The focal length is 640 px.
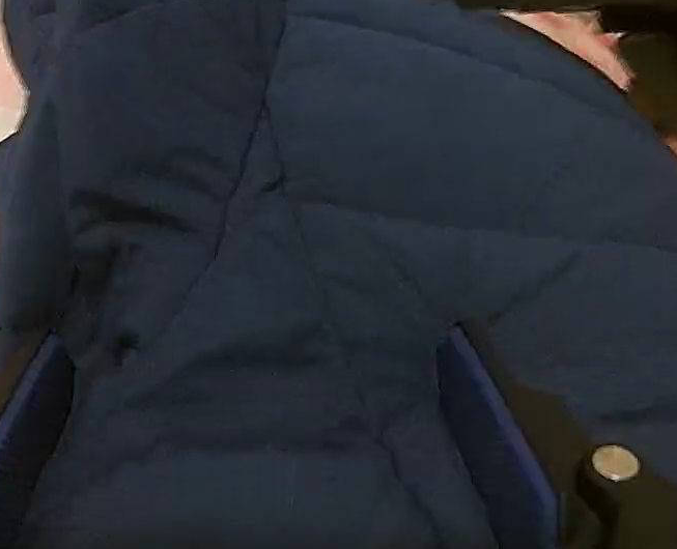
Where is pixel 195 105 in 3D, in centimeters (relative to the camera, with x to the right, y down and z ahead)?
(-3.2, -3.8, 14.0)

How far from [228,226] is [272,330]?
26mm

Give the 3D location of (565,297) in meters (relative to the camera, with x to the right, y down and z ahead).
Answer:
(0.053, 0.006, 0.143)

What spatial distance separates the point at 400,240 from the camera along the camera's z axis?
0.142 metres

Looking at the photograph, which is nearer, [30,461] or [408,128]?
[30,461]

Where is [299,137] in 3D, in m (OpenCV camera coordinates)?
(-0.009, -0.031, 0.145)

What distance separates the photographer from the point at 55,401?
0.337 feet

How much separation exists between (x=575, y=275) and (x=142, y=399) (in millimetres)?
100

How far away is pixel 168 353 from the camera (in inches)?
4.64

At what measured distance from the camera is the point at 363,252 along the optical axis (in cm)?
13.9

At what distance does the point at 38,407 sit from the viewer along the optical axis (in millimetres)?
96

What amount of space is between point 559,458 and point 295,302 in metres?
0.063

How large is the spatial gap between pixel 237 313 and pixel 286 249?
1.9 centimetres

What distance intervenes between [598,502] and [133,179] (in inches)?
4.23

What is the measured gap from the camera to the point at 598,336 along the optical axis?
13.9 centimetres

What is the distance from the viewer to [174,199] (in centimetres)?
13.3

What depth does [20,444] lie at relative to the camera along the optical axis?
0.088 meters

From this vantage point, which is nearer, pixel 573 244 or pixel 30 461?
pixel 30 461

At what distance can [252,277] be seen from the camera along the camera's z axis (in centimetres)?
12.9
